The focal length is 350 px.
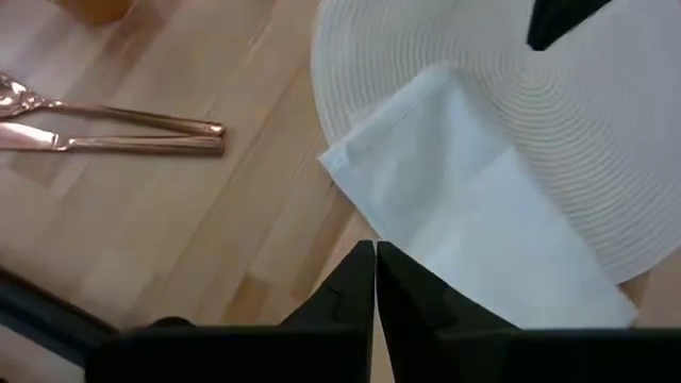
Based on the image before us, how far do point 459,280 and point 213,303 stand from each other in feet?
0.571

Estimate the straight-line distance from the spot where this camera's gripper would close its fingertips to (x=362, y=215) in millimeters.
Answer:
143

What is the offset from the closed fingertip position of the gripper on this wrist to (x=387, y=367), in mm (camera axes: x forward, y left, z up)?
(127, -20, -100)

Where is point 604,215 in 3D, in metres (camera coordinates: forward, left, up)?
(0.262, -0.201, -0.016)

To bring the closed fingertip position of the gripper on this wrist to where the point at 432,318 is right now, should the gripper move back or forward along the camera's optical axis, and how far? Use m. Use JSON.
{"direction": "back", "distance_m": 0.049}

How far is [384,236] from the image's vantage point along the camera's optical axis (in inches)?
9.86

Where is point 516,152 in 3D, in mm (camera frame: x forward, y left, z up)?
(265, -134, 32)

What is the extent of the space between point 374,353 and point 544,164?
0.628 feet

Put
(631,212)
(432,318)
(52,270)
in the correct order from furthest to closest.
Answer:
(631,212) → (52,270) → (432,318)

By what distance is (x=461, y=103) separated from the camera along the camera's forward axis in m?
0.268

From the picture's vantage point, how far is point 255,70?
0.265 m

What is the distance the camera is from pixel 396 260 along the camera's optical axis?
90mm

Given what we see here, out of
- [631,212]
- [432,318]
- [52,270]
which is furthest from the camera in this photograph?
[631,212]

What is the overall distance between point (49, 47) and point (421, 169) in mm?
297

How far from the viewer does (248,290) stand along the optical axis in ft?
0.785

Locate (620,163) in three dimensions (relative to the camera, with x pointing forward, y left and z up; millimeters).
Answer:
(269, -219, 25)

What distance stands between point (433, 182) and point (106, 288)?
24.3 centimetres

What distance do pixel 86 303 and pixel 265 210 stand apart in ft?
0.444

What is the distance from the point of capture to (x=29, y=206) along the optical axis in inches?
9.42

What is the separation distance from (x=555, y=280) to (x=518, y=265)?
30 millimetres

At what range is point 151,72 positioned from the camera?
26.0 centimetres

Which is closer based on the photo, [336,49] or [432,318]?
[432,318]

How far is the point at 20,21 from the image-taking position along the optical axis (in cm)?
26.0

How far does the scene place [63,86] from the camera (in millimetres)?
254

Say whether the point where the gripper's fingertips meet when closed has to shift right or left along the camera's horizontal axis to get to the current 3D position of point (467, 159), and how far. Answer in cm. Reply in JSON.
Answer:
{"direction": "right", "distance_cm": 8.4}

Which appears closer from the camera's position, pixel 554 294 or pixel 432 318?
pixel 432 318
